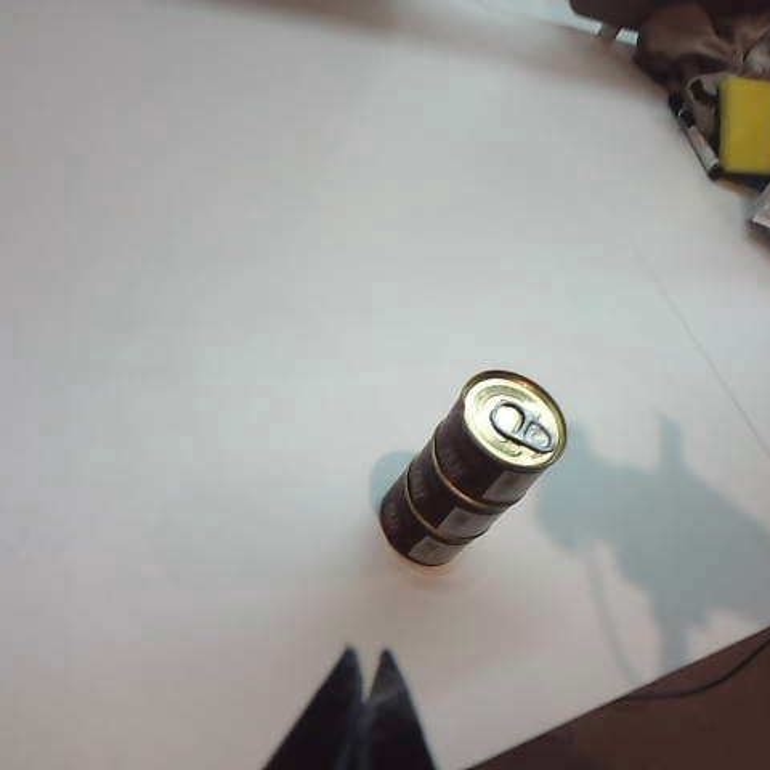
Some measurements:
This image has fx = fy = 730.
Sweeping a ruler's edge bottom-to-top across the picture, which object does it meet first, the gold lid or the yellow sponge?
The gold lid.
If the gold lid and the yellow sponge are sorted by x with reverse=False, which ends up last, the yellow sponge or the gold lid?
The yellow sponge.
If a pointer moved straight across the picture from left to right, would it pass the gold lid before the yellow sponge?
Yes.
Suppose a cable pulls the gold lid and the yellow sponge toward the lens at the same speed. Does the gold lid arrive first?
Yes.
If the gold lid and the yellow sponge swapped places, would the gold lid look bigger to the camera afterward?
No.
